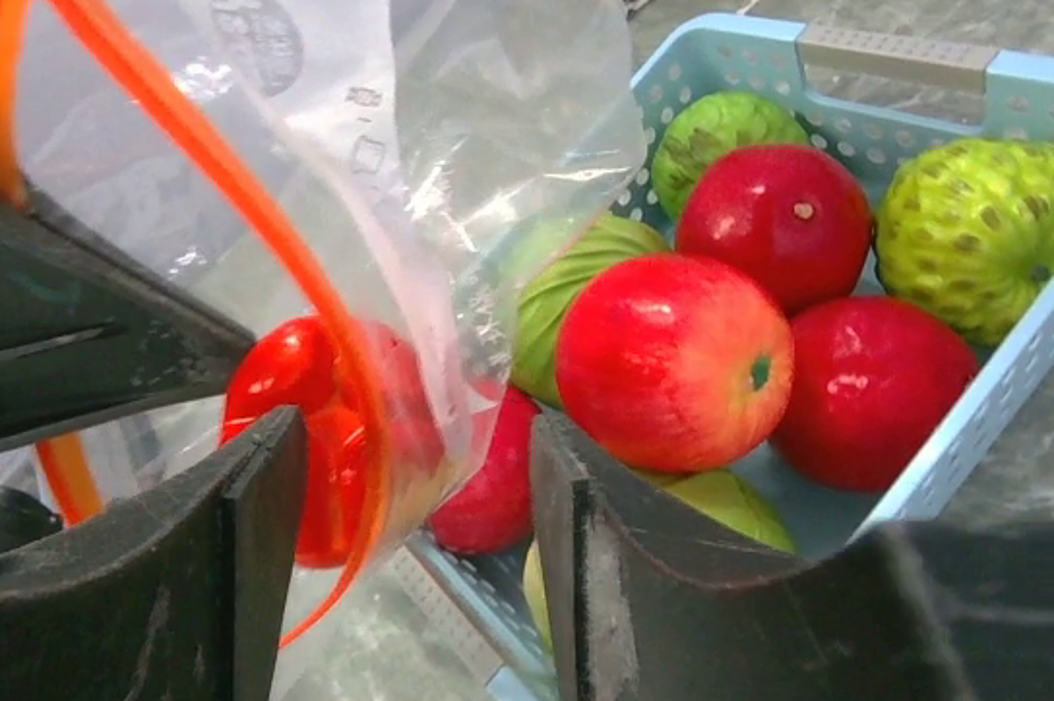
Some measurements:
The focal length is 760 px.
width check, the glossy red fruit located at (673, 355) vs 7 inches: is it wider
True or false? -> False.
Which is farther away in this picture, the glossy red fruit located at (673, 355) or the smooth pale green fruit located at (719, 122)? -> I'd go with the smooth pale green fruit.
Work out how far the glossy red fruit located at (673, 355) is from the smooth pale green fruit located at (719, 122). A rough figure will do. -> Straight line: 6 inches.
